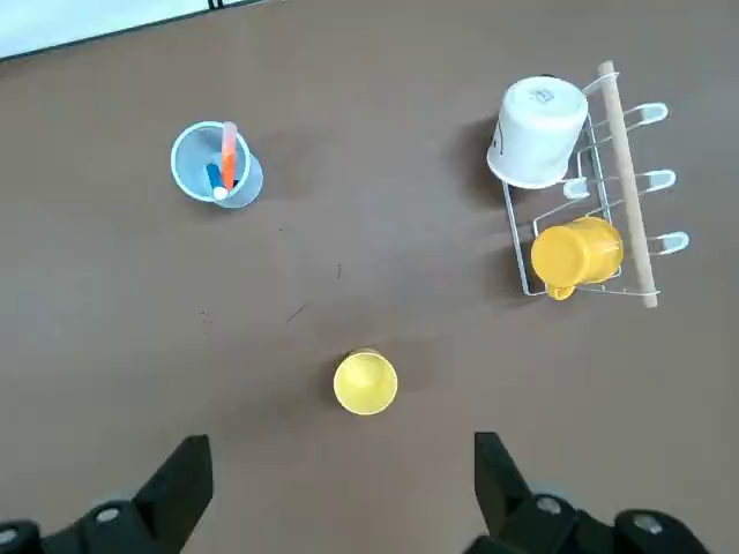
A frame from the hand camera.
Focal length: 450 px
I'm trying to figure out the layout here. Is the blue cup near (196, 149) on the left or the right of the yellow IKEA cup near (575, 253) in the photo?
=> left
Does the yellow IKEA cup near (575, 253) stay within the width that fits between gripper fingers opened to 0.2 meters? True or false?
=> true
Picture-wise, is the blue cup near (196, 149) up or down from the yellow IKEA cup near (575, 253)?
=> up
